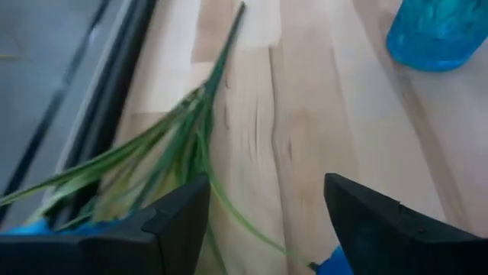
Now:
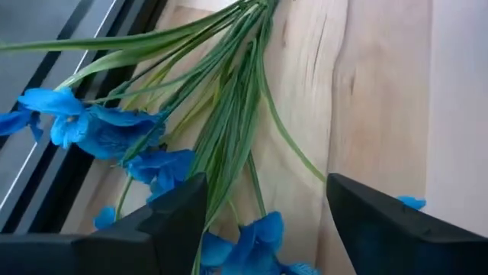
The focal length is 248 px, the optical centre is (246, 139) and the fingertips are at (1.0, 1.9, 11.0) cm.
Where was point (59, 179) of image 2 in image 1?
out of view
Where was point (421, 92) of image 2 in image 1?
[347, 143]
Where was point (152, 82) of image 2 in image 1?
[118, 191]
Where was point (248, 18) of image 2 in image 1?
[191, 114]
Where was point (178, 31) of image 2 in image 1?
[132, 143]
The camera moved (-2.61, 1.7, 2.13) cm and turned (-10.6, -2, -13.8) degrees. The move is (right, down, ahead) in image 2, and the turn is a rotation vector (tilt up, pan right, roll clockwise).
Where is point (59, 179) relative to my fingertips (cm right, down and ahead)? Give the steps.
Match in image 1: out of view, so can't triangulate
Estimated depth ≈ 13.1 cm
Right of the camera ≈ -10.0 cm
Down from the camera ≈ 2.2 cm
Offset = (right, down, depth) − fingertips = (-10.0, 2.2, 13.1) − (1.0, 1.9, 11.0) = (-11.0, 0.3, 2.1) cm
If I closed now, would that point be between the fingertips? no
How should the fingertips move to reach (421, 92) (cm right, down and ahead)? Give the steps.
Match in image 1: (347, 143)
Lens distortion: small
Without the rotation = (347, 143) rotated by (10.6, 2, 13.8) degrees = (359, 123)
Disparity in x = 359 − 421 = -62 px
Pixels from centre = 359 − 246 = 113 px
Depth = (focal length × move right − pixels from centre × move ahead) / disparity = (248 × (-2.61) − 113 × 2.13) / (-62) = (-647.28 − 240.69) / (-62) = -887.97 / (-62) = 14.3 cm
Right of the camera = (x − centre x) × depth / focal length = (421 − 246) × 14.3 / 248 = 10.1 cm
Down from the camera = (y − centre y) × depth / focal length = (92 − 139) × 14.3 / 248 = -2.7 cm
Offset = (right, down, depth) − fingertips = (10.1, -2.7, 14.3) − (1.0, 1.9, 11.0) = (9.1, -4.6, 3.3) cm
If I closed now, would that point be between the fingertips? no
